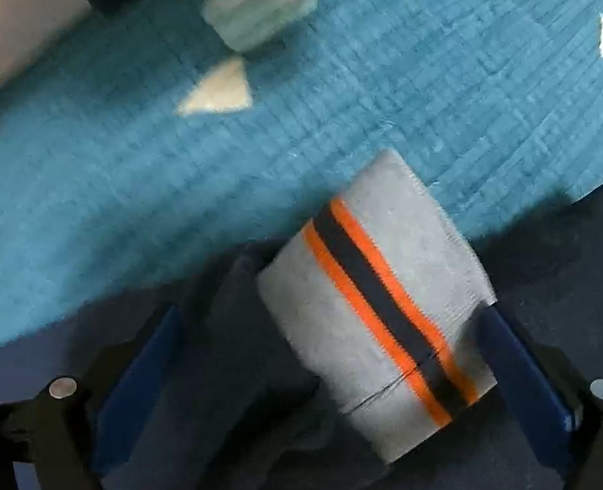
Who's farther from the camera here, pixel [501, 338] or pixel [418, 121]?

Pixel [418, 121].

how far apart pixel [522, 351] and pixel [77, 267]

19.3 centimetres.

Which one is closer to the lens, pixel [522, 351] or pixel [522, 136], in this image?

Pixel [522, 351].

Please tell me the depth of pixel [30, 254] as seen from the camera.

18.4 centimetres.

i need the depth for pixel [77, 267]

18.4 centimetres.

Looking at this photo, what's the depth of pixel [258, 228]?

18.7 centimetres.

